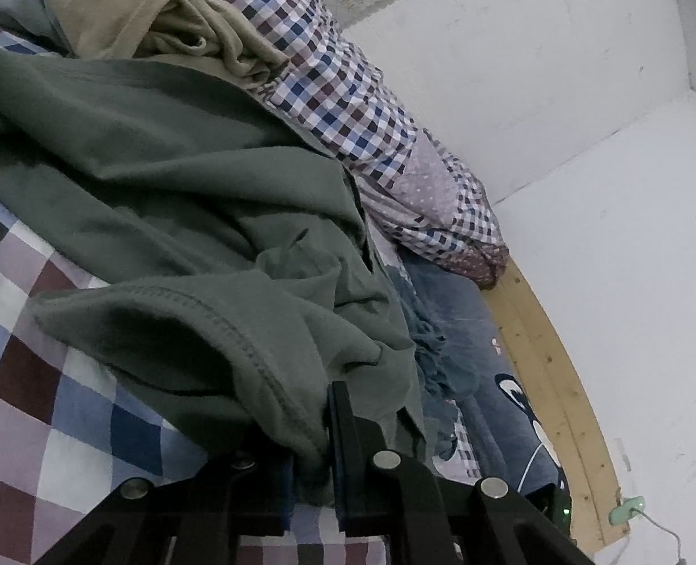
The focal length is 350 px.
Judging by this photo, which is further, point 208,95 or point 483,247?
point 483,247

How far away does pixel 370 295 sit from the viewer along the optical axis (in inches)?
12.34

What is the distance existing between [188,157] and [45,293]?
11.6 cm

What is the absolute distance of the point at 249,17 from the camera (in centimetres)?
49.8

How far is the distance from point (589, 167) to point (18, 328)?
1.95 meters

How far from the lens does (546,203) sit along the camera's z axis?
4.663 feet

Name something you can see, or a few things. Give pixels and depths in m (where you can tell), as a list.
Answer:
- green shirt [135,182]: 0.160 m
- white wall [628,192]

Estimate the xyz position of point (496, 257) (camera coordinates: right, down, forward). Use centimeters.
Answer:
(52.1, -9.2, 114.7)

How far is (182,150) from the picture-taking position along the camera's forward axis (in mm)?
186

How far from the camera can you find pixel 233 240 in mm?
235

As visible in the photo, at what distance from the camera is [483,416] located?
76.0 cm

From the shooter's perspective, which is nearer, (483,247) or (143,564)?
(143,564)

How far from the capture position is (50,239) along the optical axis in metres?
0.11

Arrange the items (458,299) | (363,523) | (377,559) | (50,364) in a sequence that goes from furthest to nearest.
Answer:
(458,299)
(377,559)
(50,364)
(363,523)

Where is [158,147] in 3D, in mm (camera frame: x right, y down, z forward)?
(-108, -81, 171)

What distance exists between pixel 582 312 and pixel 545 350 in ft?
0.76

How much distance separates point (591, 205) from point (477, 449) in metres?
1.23

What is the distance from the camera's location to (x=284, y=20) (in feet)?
1.74
